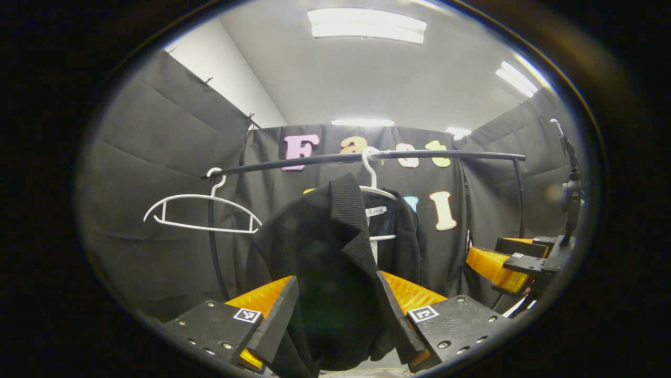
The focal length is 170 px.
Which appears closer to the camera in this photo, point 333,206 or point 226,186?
point 333,206

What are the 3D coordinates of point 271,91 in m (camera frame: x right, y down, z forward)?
(-1.027, -1.831, 2.130)

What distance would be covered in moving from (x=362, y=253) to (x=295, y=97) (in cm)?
287.0

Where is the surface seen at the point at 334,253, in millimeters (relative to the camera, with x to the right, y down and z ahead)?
(-1, 97, 214)

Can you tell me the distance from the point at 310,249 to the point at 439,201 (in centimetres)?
121.2

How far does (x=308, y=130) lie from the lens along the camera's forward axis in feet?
4.42

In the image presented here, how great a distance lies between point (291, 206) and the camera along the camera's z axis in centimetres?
22.2

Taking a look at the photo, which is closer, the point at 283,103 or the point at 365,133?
the point at 365,133

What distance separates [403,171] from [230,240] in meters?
1.43

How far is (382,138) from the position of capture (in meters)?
1.32

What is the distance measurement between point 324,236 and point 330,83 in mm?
2576

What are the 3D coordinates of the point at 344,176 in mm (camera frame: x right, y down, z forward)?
(16, -27, 275)

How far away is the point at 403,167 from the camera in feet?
4.01

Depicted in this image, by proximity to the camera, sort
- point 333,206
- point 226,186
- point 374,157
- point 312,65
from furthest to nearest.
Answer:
point 312,65, point 226,186, point 374,157, point 333,206

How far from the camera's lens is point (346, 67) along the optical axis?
5.473ft

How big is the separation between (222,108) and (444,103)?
9.084 feet

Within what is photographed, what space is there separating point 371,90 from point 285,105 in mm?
1480

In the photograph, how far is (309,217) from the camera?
221mm

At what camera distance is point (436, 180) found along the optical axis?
1.16 metres

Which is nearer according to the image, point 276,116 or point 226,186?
point 226,186

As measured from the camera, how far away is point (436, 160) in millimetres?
1208

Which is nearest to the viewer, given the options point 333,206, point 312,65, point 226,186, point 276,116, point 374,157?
point 333,206

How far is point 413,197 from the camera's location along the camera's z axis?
114.3 cm
